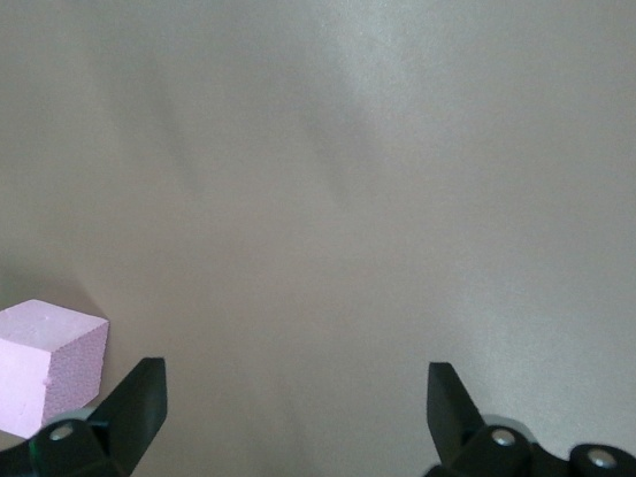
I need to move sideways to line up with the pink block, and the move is 16.7 cm left.
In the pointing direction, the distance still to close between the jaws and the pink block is 9.7 cm.
